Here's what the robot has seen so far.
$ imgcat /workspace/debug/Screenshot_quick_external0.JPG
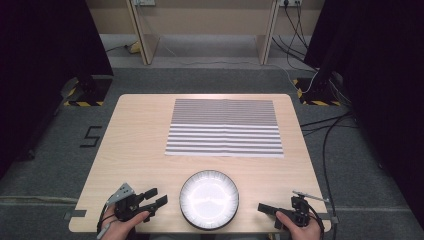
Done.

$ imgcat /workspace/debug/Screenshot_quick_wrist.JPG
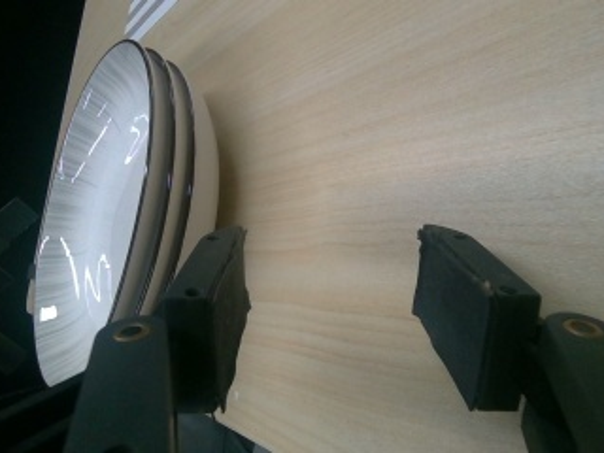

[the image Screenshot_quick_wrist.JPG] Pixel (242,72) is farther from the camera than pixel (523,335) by 14.7 cm.
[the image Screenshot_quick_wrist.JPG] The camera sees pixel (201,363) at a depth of 7.2 cm.
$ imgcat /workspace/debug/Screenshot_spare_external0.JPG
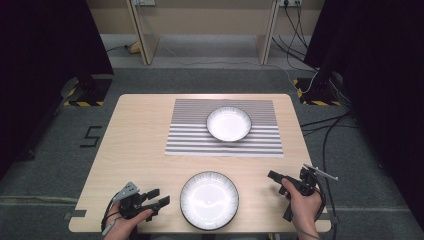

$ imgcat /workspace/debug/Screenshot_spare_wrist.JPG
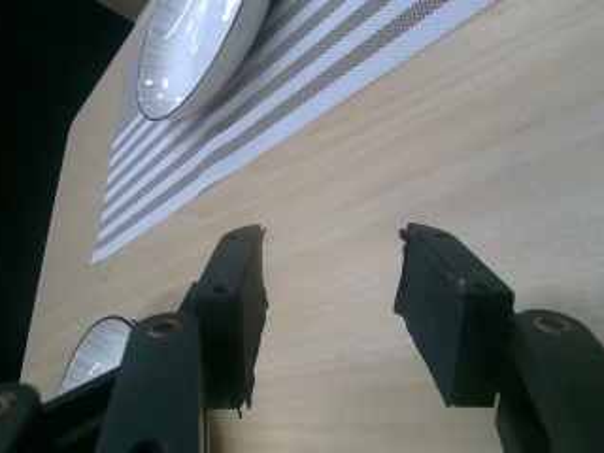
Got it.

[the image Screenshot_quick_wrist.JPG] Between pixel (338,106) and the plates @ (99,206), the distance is 20.0 cm.
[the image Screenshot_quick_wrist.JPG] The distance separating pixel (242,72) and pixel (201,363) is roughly 17.7 cm.
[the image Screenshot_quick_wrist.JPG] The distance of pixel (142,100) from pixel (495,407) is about 24.1 cm.
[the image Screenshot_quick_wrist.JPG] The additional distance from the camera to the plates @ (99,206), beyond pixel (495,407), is 20.8 cm.
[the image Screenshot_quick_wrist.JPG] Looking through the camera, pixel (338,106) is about 15.5 cm away.
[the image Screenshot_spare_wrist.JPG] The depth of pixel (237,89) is 28.2 cm.
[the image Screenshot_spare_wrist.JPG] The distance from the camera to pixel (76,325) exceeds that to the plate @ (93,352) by 14.8 cm.
